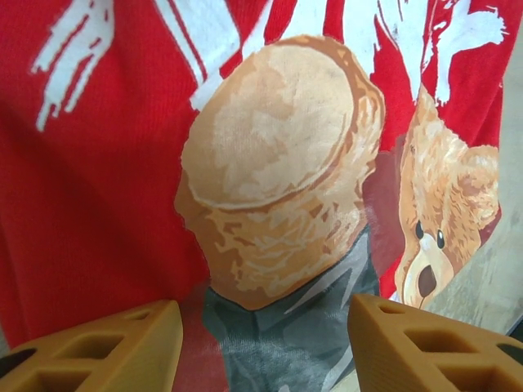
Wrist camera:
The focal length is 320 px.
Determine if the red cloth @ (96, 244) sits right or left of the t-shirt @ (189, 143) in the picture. left
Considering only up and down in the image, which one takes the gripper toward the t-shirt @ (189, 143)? up
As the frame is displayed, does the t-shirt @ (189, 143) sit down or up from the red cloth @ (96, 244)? up
